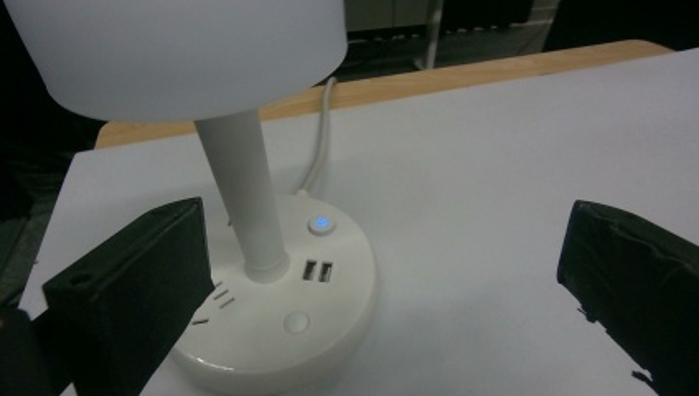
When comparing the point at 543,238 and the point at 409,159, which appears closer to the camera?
the point at 543,238

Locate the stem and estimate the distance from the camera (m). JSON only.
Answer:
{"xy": [248, 198], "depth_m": 0.151}

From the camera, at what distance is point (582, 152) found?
31.6 centimetres

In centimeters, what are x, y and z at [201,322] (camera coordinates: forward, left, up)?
(17.0, 7.0, -5.9)

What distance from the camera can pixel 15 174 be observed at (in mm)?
1168

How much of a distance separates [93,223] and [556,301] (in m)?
0.315

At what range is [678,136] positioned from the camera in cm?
33.3

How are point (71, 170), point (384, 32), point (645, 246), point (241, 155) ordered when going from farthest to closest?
point (384, 32) → point (71, 170) → point (241, 155) → point (645, 246)

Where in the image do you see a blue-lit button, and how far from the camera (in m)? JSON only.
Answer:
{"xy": [320, 223], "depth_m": 0.212}

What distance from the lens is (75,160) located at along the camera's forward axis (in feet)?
1.032

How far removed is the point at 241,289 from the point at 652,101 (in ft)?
1.486

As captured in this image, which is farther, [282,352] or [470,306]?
[470,306]

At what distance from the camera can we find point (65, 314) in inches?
2.21

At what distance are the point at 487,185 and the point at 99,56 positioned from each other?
264 mm

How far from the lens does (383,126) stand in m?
0.350

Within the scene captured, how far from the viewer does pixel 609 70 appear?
43.7cm

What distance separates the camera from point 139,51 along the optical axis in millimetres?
82

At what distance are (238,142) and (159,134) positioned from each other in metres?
0.290

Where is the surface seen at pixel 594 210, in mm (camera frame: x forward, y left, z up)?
(79, -54, -3)
